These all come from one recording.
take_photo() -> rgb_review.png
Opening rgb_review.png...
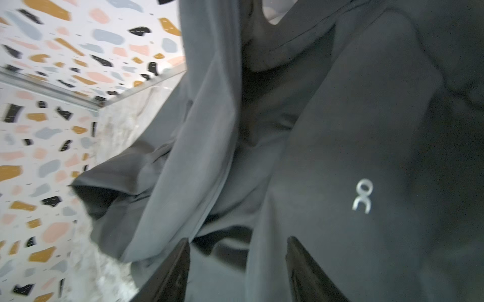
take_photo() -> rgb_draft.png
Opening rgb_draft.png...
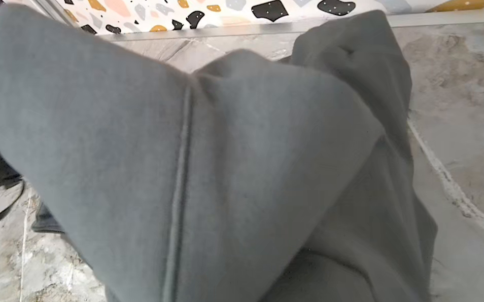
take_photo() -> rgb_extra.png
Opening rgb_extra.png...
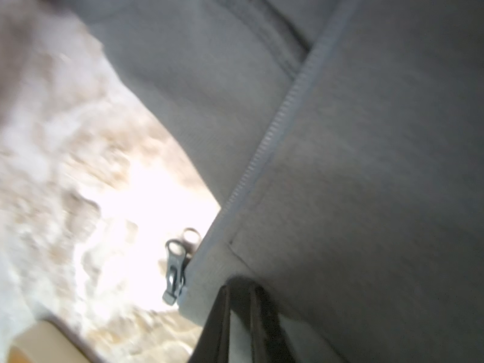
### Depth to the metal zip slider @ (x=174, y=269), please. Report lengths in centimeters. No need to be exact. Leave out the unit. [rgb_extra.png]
11

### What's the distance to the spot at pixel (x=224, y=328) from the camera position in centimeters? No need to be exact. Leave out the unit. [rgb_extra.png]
7

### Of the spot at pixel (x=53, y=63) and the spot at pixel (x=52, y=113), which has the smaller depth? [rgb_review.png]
spot at pixel (x=53, y=63)

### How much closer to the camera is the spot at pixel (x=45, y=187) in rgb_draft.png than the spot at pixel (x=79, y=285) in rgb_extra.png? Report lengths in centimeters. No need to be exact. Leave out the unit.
6

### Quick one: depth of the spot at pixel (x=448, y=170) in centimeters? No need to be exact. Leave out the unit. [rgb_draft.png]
34

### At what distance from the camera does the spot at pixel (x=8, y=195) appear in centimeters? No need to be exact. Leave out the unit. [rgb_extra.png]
15

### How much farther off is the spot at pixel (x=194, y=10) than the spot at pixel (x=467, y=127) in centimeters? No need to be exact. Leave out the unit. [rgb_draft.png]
25

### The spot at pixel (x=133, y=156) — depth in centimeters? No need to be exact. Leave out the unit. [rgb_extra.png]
11

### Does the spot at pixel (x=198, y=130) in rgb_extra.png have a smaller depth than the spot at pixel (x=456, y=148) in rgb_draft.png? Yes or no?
yes

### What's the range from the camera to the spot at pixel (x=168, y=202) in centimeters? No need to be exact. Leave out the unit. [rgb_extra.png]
11

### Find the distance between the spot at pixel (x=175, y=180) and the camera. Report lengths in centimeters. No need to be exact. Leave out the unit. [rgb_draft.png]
8

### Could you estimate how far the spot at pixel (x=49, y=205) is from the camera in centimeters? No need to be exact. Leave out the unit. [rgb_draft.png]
8

